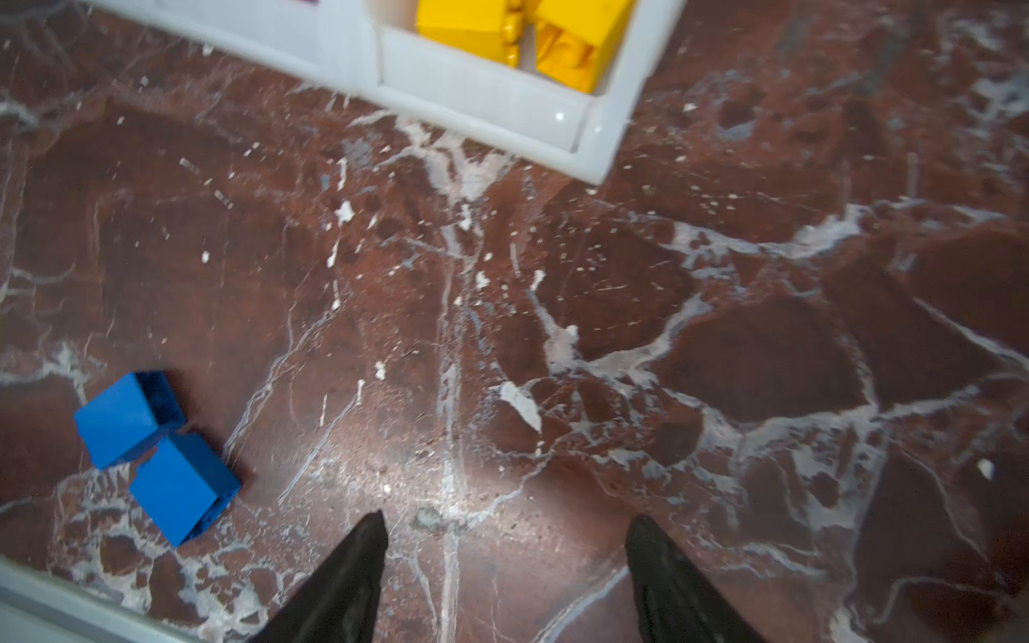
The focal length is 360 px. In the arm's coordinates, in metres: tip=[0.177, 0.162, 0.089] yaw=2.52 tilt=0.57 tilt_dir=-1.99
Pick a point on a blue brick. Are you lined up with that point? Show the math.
Blue brick: at (184, 487)
Where the gripper would land: (519, 449)
Gap right in the picture ≈ -0.162 m
Gap up in the picture ≈ -0.018 m
Picture right, in the arm's axes = (cos(yaw), sin(yaw)) = (cos(2.52), sin(2.52)) = (-0.813, 0.582)
Picture up, in the arm's axes = (-sin(yaw), cos(yaw)) = (-0.582, -0.813)
Move = gap right · picture right + gap up · picture up = -0.162 · (-0.813, 0.582) + (-0.018) · (-0.582, -0.813) = (0.142, -0.080) m
Target = tip + move = (0.177, 0.162) + (0.142, -0.080) = (0.319, 0.082) m
Distance to move = √(0.142² + (-0.080)²) = 0.163 m
Lined up (within 0.02 m)? 0.163 ≥ 0.02, so no
